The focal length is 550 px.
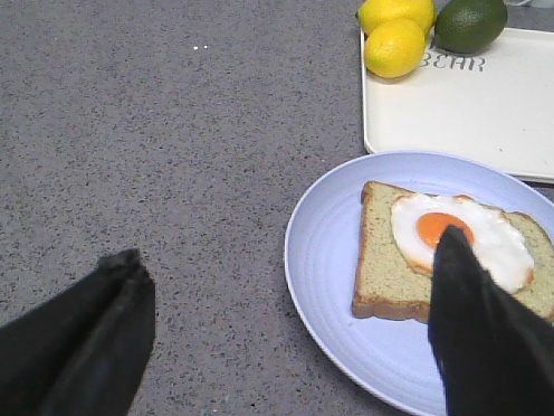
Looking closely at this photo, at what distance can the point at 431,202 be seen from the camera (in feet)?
1.348

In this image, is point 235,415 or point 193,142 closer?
point 235,415

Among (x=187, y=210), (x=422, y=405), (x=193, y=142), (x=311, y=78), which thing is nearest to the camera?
(x=422, y=405)

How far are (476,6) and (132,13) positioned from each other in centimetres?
39.4

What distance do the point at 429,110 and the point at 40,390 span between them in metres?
0.516

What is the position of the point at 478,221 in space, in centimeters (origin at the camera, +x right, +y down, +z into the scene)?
(14.7, 1.0, 39.6)

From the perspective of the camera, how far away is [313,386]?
1.123 feet

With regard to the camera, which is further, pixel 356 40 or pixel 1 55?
pixel 356 40

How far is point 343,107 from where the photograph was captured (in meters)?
0.540

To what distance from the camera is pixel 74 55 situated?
581 millimetres

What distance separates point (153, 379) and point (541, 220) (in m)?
0.299

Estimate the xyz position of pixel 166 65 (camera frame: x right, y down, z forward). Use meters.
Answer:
(-0.116, -0.150, 0.576)

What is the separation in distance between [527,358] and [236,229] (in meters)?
0.352

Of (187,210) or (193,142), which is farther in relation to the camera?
(193,142)

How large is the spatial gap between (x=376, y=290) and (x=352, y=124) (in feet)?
0.686

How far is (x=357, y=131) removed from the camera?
1.693ft

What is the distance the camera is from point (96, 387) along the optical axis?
88 mm

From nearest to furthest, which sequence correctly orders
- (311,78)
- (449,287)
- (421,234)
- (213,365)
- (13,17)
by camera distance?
1. (449,287)
2. (213,365)
3. (421,234)
4. (311,78)
5. (13,17)

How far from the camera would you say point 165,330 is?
364 mm

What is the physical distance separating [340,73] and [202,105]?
0.512ft

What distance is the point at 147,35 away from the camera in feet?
2.024

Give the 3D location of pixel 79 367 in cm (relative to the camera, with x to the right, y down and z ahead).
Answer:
(-2.8, 2.3, 8.2)

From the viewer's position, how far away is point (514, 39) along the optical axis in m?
0.647
